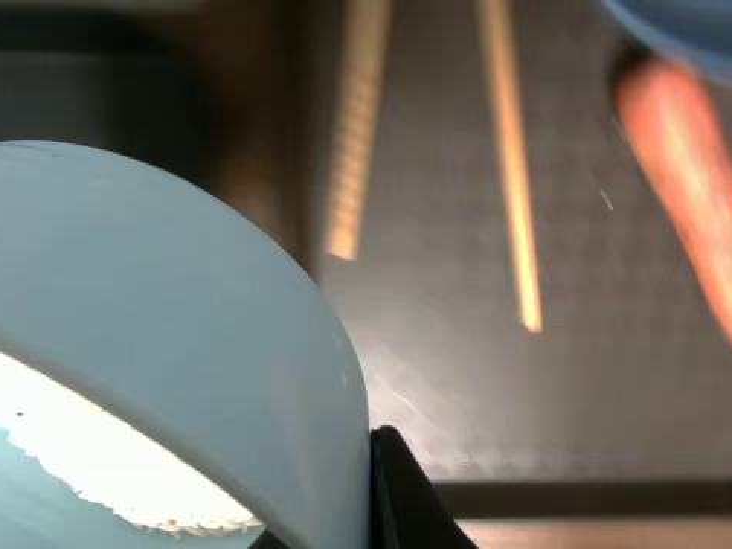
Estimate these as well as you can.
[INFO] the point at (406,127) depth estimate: 19.1 cm
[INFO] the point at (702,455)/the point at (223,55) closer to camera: The point at (223,55)
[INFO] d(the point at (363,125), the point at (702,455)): 23.0 cm
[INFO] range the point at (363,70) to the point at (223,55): 5.2 cm
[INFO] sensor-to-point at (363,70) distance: 18.4 cm
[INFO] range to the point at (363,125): 19.0 cm
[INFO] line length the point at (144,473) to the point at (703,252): 20.7 cm
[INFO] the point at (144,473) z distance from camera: 12.1 cm
